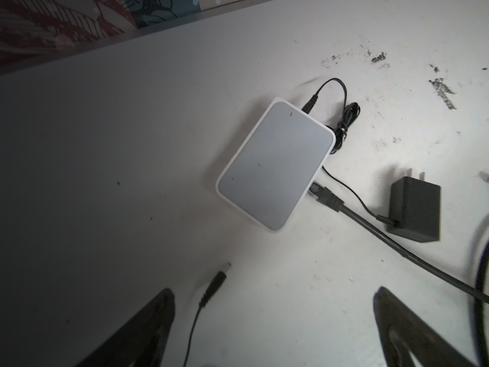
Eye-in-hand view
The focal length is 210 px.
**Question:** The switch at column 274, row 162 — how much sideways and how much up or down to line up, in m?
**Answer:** right 0.004, up 0.018

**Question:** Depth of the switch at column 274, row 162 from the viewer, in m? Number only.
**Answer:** 0.182

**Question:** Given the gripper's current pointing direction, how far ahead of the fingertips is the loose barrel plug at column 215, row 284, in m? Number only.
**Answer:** 0.050

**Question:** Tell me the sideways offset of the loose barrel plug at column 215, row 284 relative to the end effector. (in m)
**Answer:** left 0.044

